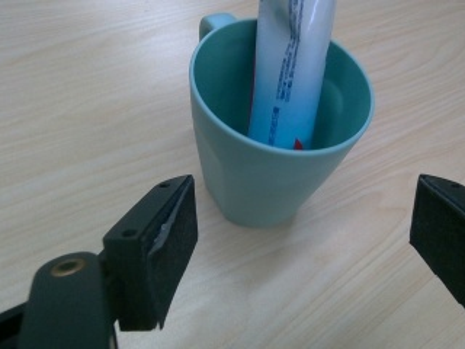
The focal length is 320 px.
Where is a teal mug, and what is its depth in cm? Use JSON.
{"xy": [278, 166], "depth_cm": 13.1}
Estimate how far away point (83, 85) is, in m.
0.245
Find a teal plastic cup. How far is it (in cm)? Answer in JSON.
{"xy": [266, 183], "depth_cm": 14.8}
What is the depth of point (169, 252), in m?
0.076
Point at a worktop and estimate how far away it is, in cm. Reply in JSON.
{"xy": [74, 109], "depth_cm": 23.2}
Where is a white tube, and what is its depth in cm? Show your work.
Pixel: (289, 69)
Edge pixels: (254, 68), (322, 76)
Span in pixels = √((322 - 254)² + (76 - 68)²) = 68 px
Actual span ≈ 3.3 cm
Depth = focal length · actual span / span in pixels = 320 · 3.3 / 68 = 15.5 cm
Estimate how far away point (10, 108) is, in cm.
22.2
